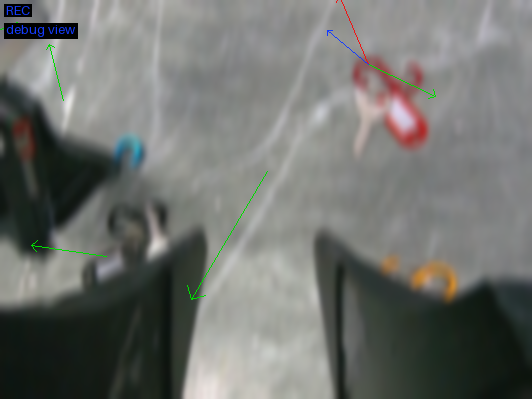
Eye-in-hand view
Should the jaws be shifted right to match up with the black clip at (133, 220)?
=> No
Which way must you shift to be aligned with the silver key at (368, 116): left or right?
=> Right
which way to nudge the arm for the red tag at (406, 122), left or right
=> Right
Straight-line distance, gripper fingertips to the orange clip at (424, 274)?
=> 13.8 cm
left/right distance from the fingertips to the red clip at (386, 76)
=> Right: 9.2 cm
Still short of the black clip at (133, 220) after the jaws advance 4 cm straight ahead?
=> Yes
